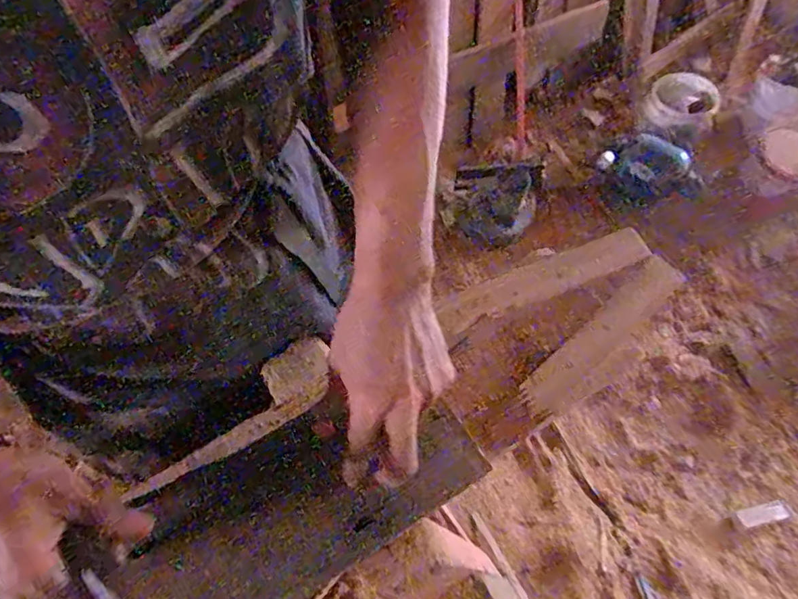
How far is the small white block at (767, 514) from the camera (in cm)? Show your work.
Endpoints: (738, 521), (790, 508)
True span ≈ 11.3 cm
Span in pixels = √((790 - 738)² + (521 - 508)²) = 54 px
Focal length ≈ 530 px
Depth = focal length · true span / span in pixels = 530 · 11.3 / 54 = 110.9 cm
